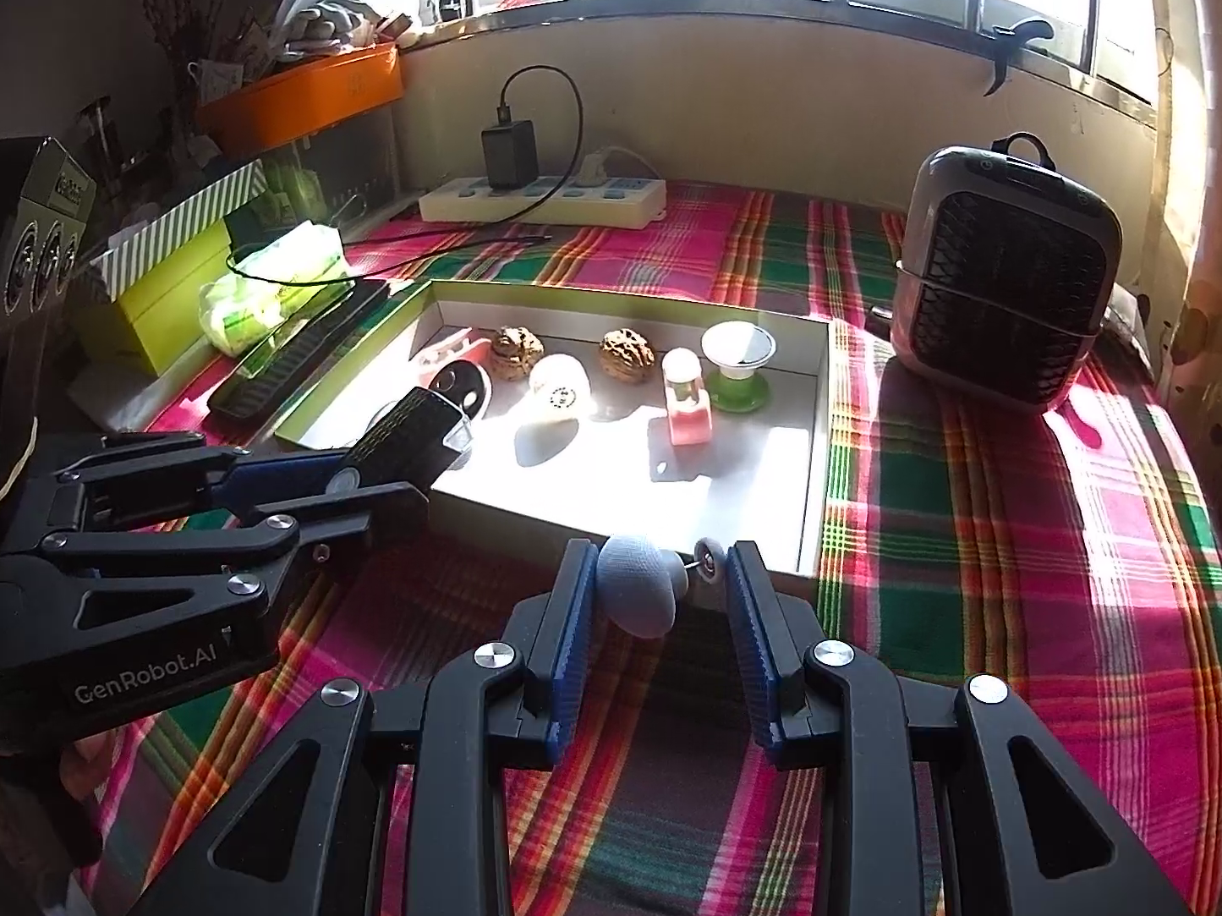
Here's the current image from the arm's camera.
**Question:** Set the gripper width for the thing at <636, 594>: how wide is it?
**Answer:** 18 mm

**Question:** Which has the lower depth value, the power strip at <586, 204> or the thing at <636, 594>?
**Answer:** the thing at <636, 594>

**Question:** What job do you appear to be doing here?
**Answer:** I seem to be moving small objects into or out of a shallow box.

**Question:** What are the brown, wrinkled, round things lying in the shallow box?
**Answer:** Walnuts

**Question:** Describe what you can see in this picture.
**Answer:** Two black grippers work over a bright plaid cloth, one holding a small grey-blue rounded object, near a shallow box containing walnuts and other small items, with a power strip and a dark appliance behind.

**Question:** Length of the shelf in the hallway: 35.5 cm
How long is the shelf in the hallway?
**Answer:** The shelf in the hallway is 35.5 cm long.

